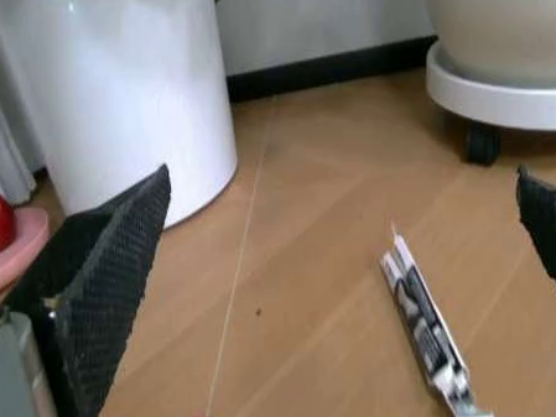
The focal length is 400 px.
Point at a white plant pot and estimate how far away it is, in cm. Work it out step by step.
Position in the image: (100, 17)
Edge pixels: (10, 69), (217, 35)
Span in pixels = sqrt((217 - 10)^2 + (69 - 35)^2) = 210 px
Real span: about 33.4 cm
Distance = focal length * real span / span in pixels = 400 * 33.4 / 210 = 63.6 cm
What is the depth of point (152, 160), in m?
0.67
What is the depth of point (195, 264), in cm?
62.9
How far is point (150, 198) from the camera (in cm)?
10.8
